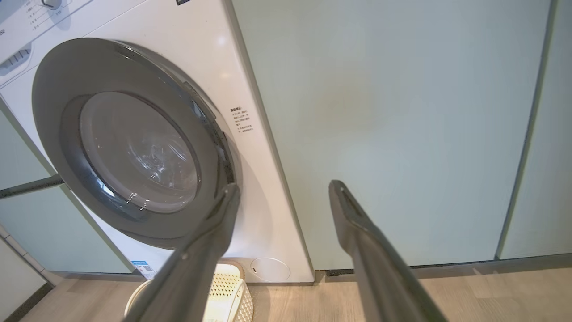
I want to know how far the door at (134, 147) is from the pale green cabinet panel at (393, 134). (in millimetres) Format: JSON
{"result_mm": 532}

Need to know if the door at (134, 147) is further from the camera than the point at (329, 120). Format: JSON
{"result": true}

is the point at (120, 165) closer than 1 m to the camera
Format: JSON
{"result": true}

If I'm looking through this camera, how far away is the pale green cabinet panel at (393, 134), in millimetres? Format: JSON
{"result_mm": 356}

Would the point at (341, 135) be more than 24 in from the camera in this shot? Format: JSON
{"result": false}

